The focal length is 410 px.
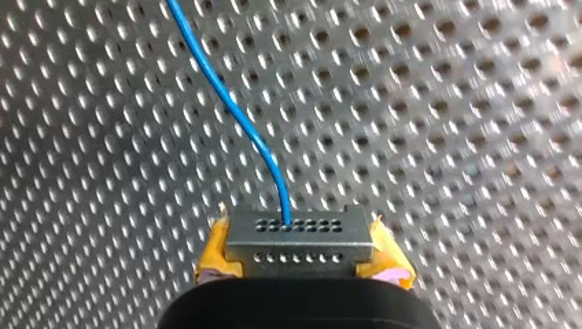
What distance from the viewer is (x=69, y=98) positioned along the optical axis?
26.1 cm

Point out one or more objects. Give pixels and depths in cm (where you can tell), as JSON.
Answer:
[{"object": "connector", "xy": [295, 237], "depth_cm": 12.3}, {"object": "blue cable", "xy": [234, 108]}]

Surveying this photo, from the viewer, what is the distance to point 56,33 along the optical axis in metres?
0.24

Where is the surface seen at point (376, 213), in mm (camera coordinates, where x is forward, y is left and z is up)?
(255, -52, -23)

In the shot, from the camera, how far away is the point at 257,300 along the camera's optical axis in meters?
0.08

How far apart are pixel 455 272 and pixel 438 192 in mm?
59

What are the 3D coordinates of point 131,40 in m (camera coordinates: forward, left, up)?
(0.234, 0.091, 0.077)

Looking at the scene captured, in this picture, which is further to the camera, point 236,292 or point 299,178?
point 299,178

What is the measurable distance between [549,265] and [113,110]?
0.28m

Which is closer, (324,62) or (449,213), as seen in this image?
(324,62)

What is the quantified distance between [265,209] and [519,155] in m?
0.15

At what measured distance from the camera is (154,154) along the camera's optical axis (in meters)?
0.27

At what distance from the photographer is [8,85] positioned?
0.874ft

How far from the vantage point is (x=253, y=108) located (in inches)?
9.48

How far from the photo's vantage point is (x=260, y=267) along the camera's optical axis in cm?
12.4

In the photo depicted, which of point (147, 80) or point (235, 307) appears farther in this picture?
point (147, 80)

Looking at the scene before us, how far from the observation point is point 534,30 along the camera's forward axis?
0.19 metres
